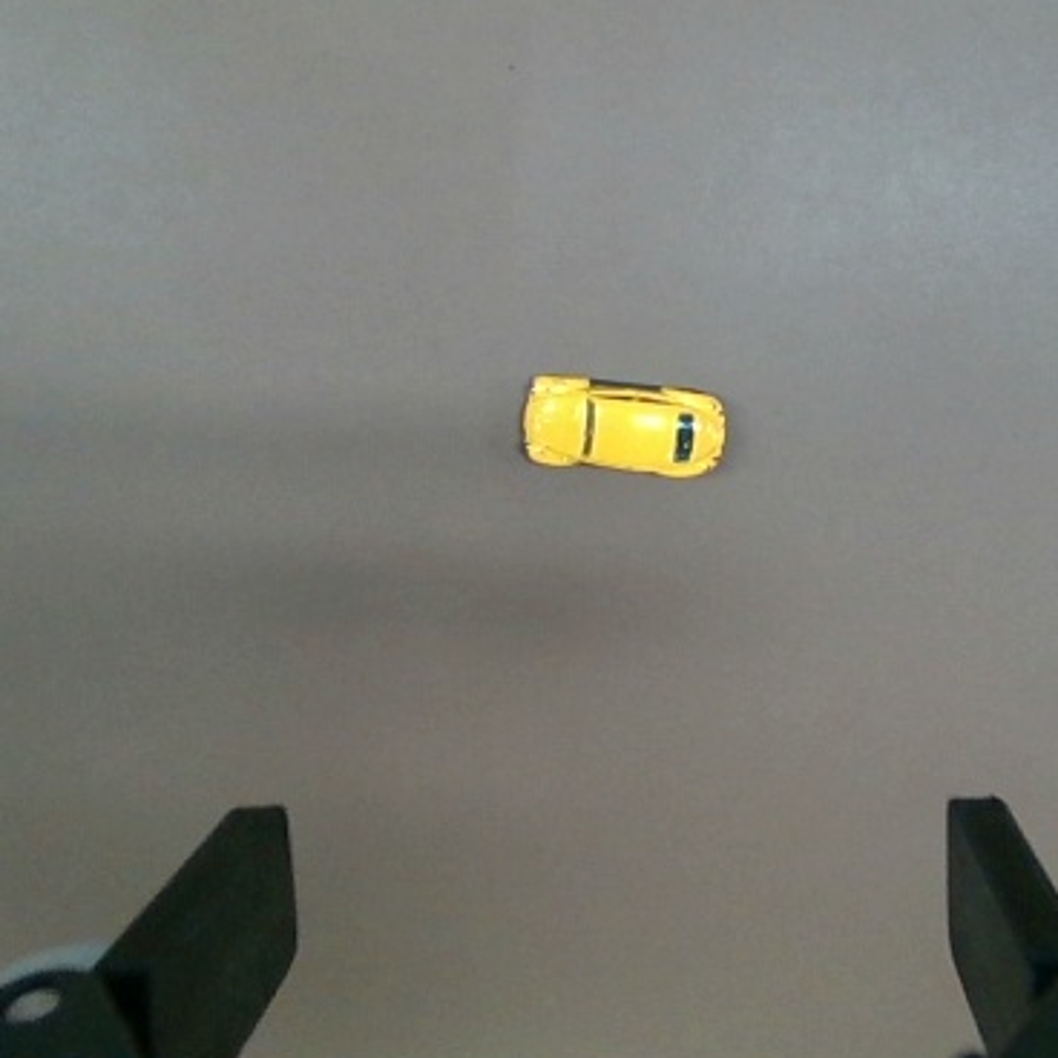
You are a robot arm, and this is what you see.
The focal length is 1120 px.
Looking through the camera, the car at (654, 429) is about 56.4 centimeters away.
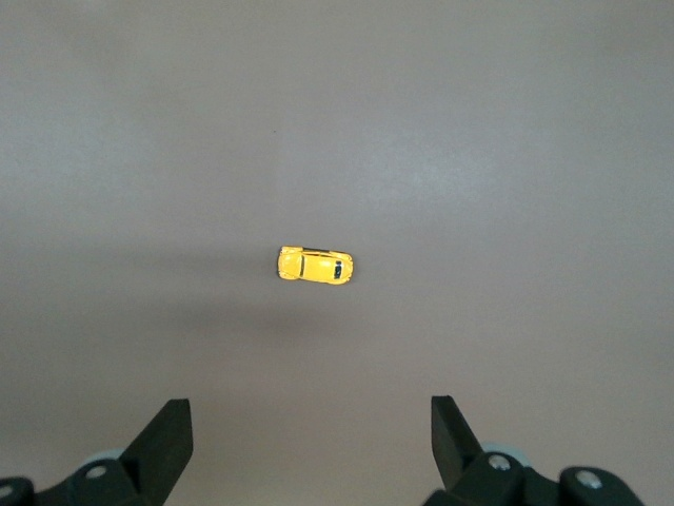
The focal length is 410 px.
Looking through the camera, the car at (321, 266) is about 55.4 centimeters away.
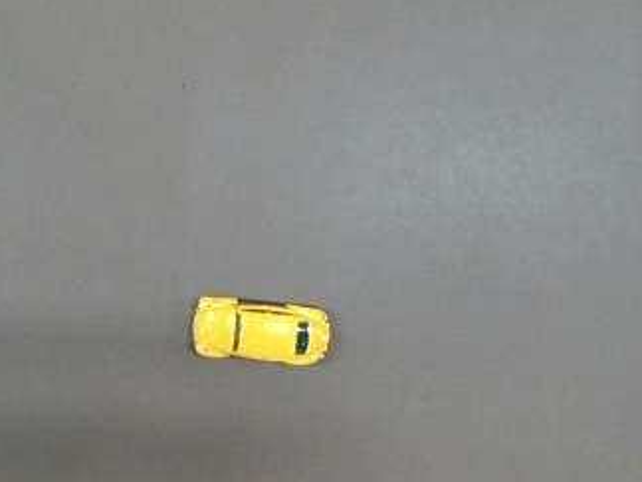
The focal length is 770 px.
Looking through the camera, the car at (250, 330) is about 56.8 centimeters away.
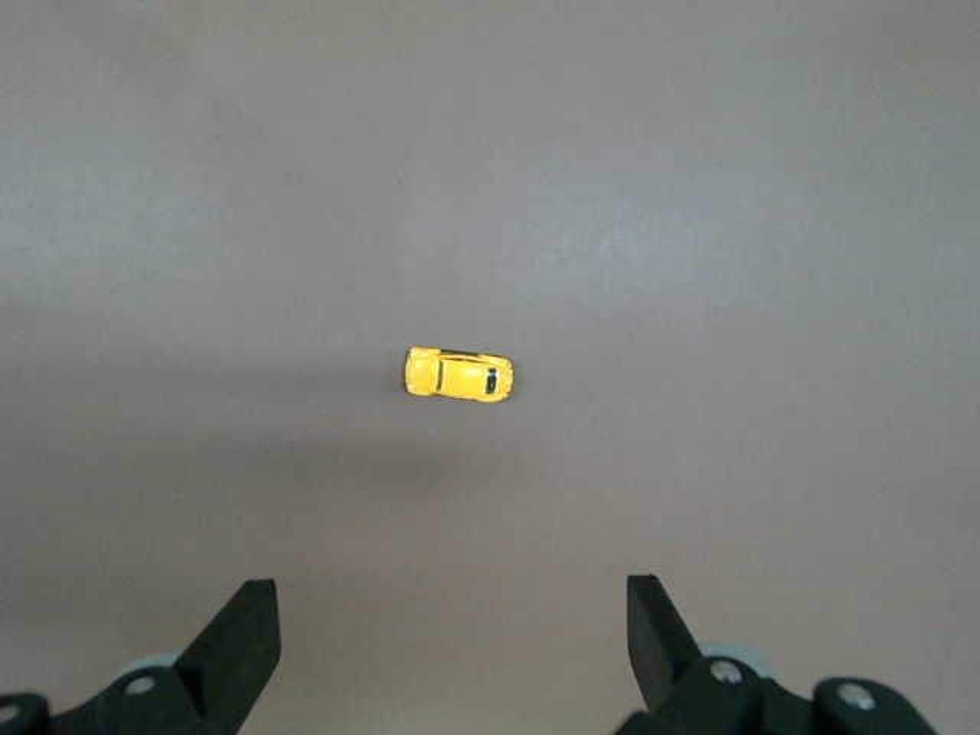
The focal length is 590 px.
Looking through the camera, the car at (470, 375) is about 55.9 centimeters away.
